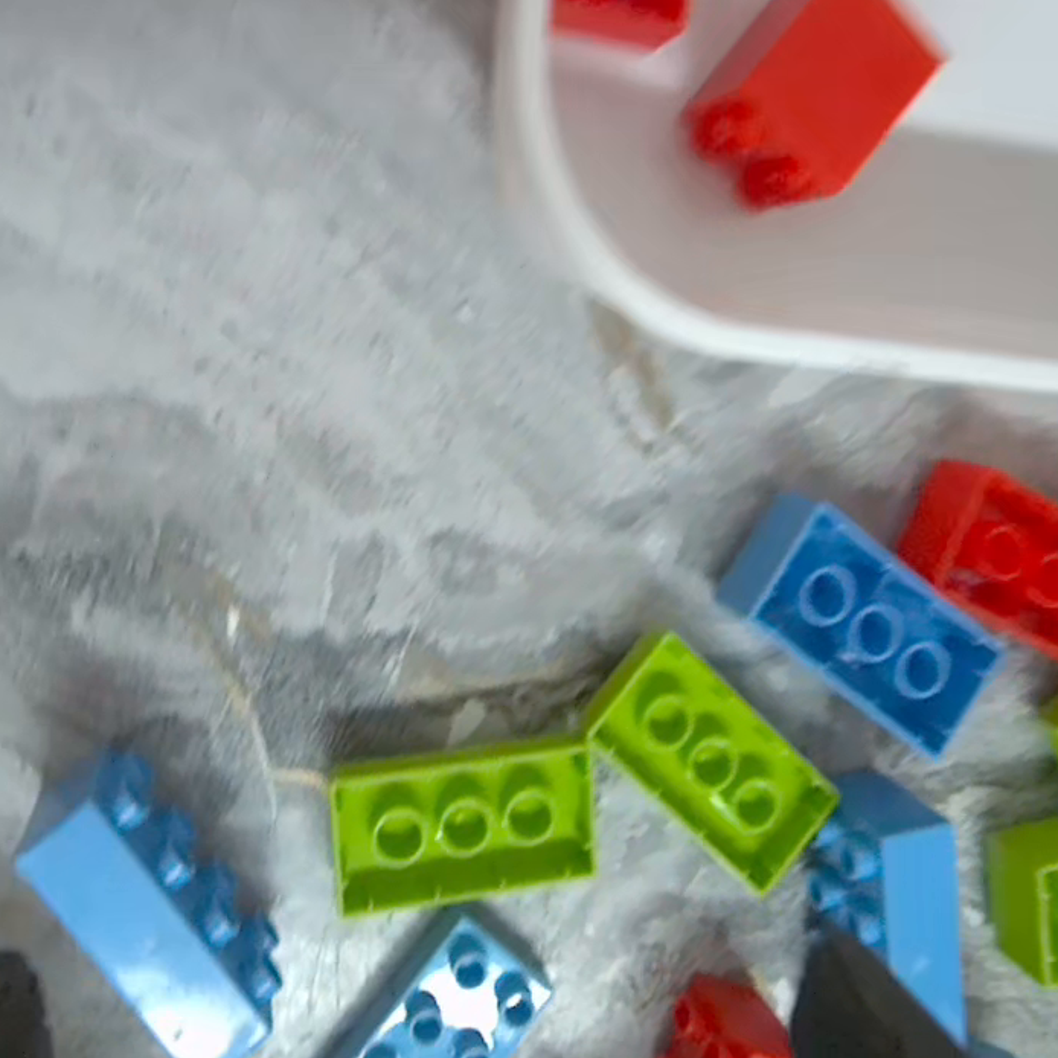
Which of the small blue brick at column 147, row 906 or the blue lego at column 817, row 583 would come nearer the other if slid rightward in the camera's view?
the small blue brick

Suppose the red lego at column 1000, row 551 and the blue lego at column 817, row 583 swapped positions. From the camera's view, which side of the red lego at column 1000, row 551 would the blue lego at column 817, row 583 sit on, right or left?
right

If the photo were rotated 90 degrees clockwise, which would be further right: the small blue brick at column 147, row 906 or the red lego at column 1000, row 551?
the red lego

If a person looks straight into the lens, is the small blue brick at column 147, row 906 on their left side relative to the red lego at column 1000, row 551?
no

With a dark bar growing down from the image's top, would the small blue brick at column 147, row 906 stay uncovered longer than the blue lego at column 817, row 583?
yes

